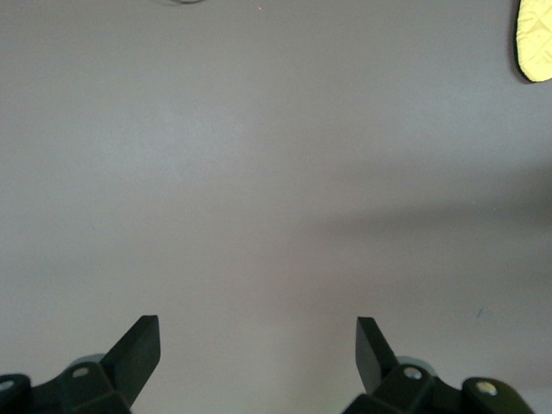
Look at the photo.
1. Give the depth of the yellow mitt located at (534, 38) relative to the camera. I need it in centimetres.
Estimated at 53.6 cm.
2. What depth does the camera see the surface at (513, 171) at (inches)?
23.2 in.
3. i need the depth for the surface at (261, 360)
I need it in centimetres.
That's 65.6 cm.
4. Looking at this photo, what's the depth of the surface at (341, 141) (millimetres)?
I'd estimate 583 mm.
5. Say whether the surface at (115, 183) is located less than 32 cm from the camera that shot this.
no
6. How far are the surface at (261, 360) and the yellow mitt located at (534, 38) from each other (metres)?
~0.735 m
